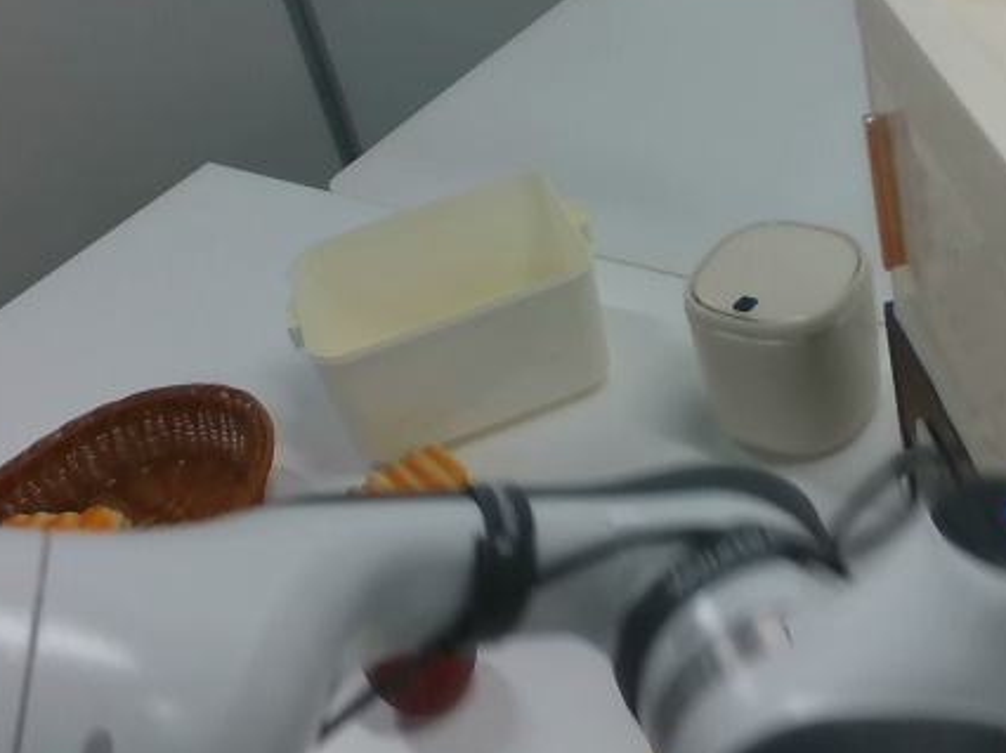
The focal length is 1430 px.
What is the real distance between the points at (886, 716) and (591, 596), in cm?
13.4
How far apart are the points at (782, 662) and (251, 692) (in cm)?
18.0
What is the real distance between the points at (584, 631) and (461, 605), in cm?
6.1
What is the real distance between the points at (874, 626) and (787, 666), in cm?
3.2
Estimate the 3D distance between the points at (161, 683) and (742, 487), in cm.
25.5
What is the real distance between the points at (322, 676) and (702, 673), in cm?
13.6
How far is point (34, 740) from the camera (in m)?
0.39
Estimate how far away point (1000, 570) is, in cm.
47.1
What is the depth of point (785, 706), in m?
0.47
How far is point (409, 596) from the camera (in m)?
0.52
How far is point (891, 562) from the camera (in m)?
0.49
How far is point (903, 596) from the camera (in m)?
0.48
